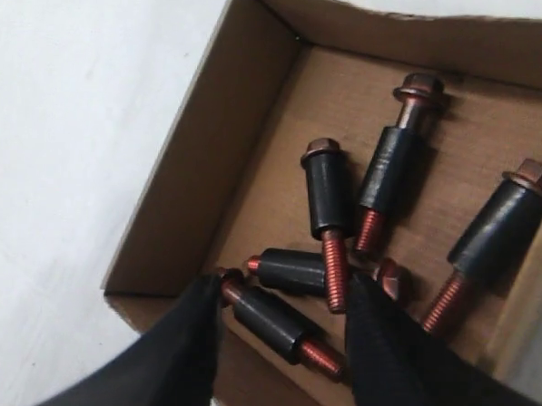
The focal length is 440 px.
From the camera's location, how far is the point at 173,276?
226 millimetres

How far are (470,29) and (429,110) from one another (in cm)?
3.8

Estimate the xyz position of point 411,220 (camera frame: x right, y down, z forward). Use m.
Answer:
(0.056, 0.007, 0.175)

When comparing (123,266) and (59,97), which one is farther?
(59,97)

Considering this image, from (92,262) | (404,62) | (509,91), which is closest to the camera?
(509,91)

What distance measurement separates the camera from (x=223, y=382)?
165 mm

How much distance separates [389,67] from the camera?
0.193 metres

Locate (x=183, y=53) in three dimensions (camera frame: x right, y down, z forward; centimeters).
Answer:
(-5.2, -9.0, 26.5)

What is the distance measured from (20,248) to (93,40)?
0.517 feet

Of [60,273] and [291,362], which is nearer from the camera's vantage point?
[291,362]

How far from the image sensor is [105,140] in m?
0.291

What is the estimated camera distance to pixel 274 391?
0.576ft

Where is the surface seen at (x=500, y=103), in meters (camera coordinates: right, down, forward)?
(0.086, -0.037, 0.164)

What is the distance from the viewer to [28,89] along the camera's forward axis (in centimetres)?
36.3

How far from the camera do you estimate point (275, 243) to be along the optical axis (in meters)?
0.204

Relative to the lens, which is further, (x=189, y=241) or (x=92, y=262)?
(x=92, y=262)

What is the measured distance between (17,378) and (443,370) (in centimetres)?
29.9

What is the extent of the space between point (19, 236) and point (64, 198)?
5.4cm

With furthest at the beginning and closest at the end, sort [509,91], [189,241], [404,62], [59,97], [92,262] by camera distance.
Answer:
1. [59,97]
2. [92,262]
3. [189,241]
4. [404,62]
5. [509,91]

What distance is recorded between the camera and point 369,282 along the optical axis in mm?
110

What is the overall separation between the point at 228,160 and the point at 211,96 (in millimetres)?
34

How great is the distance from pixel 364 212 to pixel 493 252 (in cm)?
4.8

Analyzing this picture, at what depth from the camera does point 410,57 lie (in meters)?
0.181
